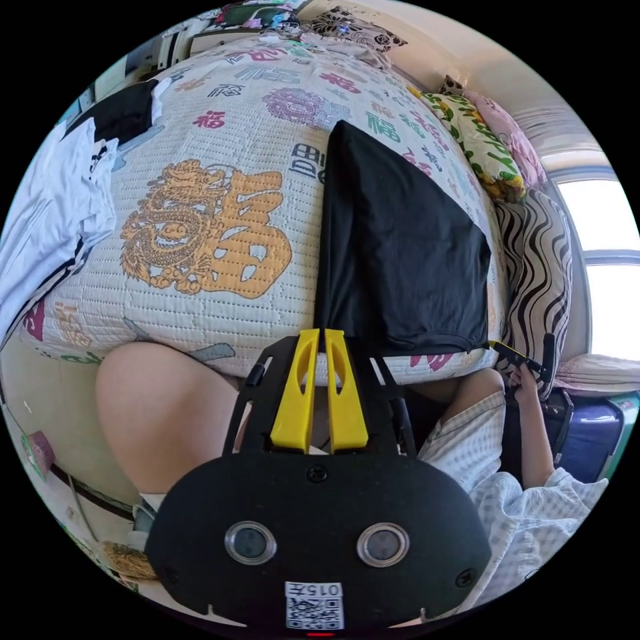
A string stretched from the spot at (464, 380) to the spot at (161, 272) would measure 80 centimeters.
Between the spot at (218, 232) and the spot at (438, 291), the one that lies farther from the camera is the spot at (438, 291).
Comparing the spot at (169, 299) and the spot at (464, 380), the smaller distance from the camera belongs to the spot at (169, 299).
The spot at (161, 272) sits 15 centimeters from the camera.
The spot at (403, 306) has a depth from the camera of 26 centimeters.
